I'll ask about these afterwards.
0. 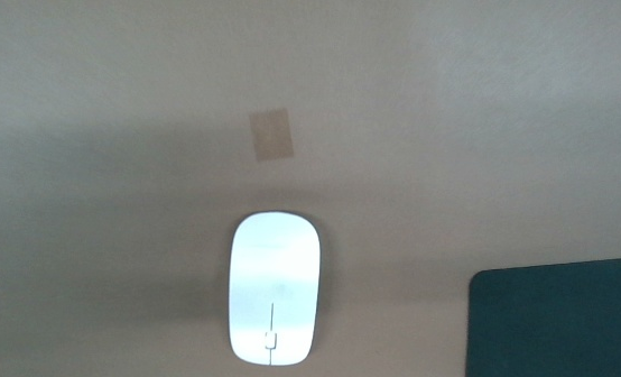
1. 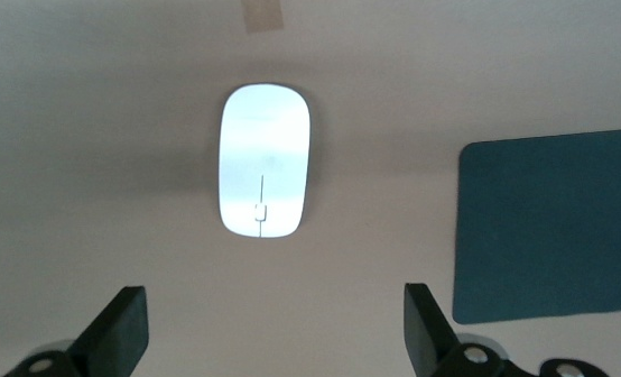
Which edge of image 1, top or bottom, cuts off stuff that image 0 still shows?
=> top
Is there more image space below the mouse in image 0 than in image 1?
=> no
